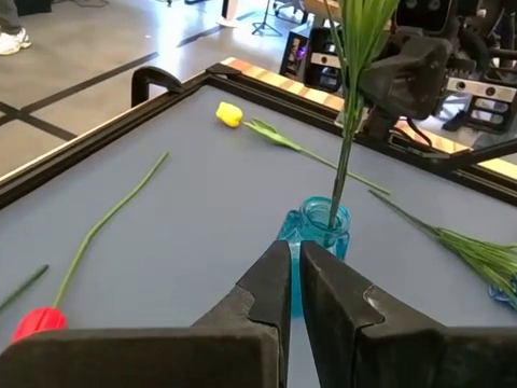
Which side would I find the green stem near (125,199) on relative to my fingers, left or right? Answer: Left
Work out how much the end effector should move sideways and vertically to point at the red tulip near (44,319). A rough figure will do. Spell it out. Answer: One hundred eighty-six millimetres to the left / one hundred thirty-three millimetres down
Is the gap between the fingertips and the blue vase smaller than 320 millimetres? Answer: Yep
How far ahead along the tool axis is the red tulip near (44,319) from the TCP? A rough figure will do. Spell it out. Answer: One hundred thirty-two millimetres
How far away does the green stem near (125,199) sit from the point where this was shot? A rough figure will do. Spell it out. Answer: Four hundred thirty-six millimetres
